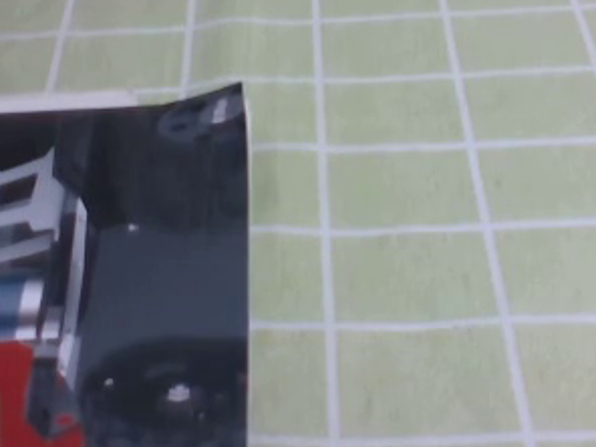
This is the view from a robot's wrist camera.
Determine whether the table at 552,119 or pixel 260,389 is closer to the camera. I'd say pixel 260,389.
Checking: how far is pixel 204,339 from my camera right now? It's 26.4 centimetres away.
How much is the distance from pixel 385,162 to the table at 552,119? ~5.9 centimetres
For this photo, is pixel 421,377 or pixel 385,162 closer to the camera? Pixel 421,377, it seems.
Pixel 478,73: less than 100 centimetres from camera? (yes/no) Yes.
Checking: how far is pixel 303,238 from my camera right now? Its depth is about 36.0 centimetres.
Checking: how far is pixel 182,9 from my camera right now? Its depth is about 45.4 centimetres.
